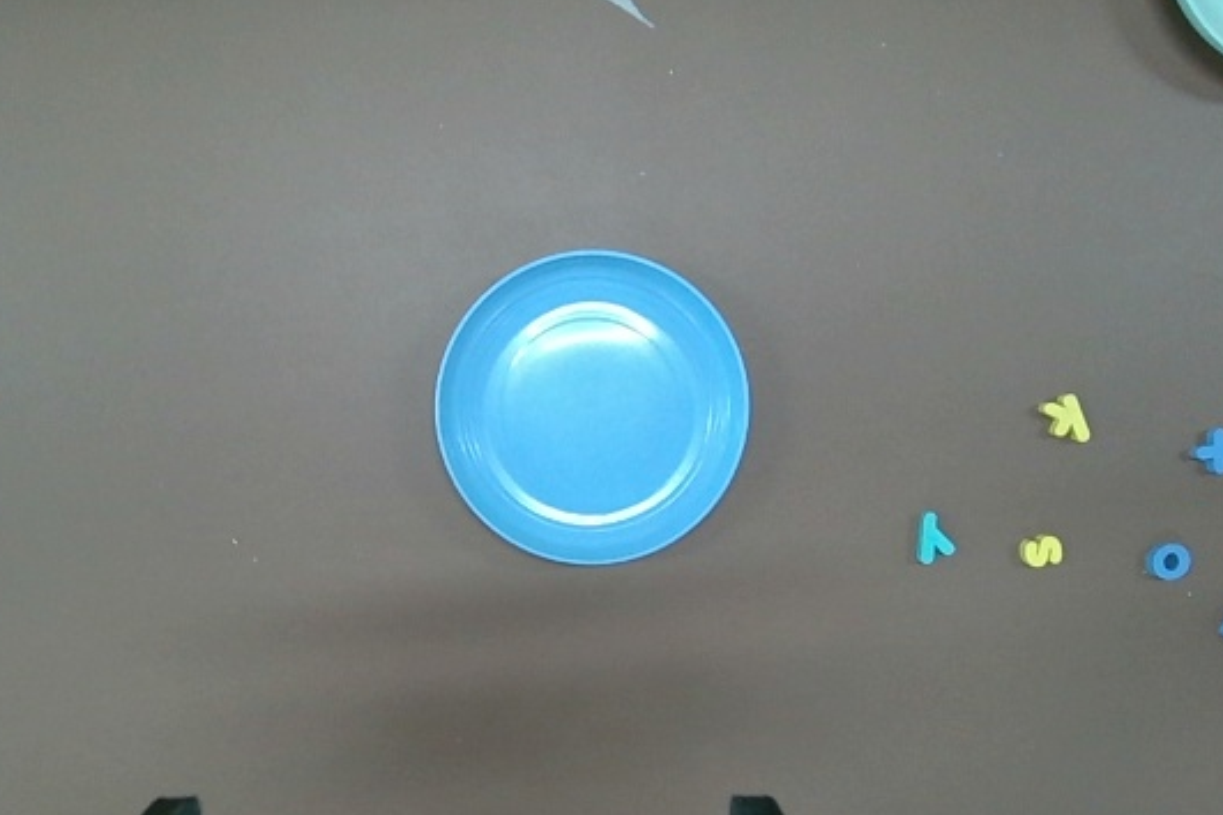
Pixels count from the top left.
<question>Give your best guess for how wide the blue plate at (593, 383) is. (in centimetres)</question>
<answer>19.6 centimetres</answer>
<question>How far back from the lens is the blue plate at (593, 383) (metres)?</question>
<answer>0.577 metres</answer>
